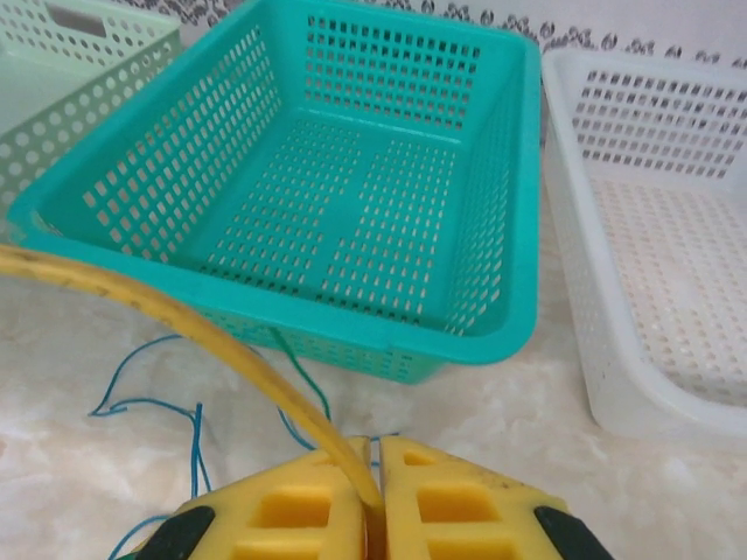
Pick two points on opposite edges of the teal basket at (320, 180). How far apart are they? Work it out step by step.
Real size ≈ 26.1 cm
Edges: (94, 130), (537, 224)
Size in the image = √((537 − 94)² + (224 − 130)²) = 453 px
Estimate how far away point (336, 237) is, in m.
0.371
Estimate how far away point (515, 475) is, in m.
0.267
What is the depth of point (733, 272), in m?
0.380
